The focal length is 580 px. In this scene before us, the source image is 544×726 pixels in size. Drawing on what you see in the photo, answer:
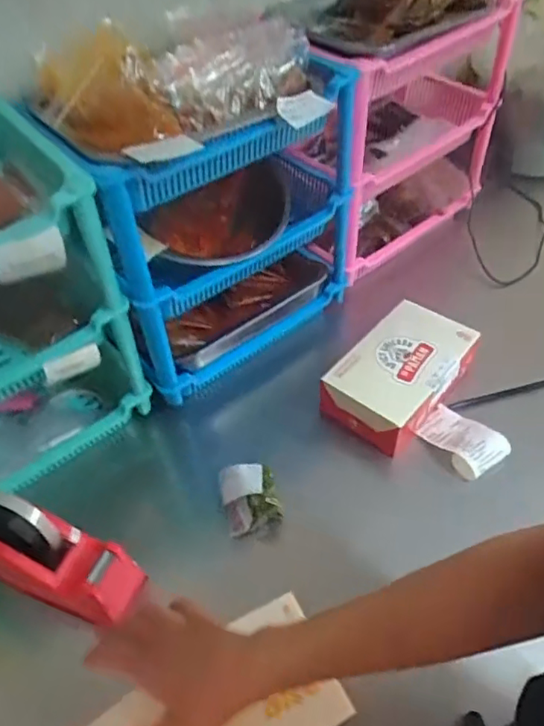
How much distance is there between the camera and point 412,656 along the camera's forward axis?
37.3cm

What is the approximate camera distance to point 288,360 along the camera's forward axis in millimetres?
808

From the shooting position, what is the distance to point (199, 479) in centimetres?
86.5

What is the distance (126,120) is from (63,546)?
15.45 inches

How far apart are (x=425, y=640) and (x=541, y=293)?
0.89 metres

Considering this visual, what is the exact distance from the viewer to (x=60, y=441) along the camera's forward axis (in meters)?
0.66

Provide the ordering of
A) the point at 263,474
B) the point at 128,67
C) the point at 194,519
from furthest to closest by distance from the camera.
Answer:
the point at 194,519, the point at 263,474, the point at 128,67

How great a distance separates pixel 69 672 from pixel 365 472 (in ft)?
1.53

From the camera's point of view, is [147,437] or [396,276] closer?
[147,437]

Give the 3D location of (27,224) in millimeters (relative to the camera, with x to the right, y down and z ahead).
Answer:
(-193, -109, 460)

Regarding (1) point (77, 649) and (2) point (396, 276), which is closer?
(1) point (77, 649)

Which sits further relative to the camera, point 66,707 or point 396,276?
point 396,276

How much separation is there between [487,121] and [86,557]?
73.7 cm

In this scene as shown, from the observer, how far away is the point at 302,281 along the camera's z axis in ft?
2.68

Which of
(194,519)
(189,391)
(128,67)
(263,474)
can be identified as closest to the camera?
(128,67)

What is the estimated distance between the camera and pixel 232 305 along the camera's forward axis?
0.78 meters

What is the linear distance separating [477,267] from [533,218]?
11.6 centimetres

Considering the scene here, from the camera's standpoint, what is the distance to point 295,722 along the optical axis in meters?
0.45

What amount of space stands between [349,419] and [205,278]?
23.3 cm

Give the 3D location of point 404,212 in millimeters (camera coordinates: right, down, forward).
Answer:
(205, -234, 900)

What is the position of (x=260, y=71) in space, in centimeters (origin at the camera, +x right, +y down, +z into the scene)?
(-1.2, -29.2, 58.0)

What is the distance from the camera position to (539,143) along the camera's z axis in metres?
0.94

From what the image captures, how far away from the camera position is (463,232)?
0.94 m
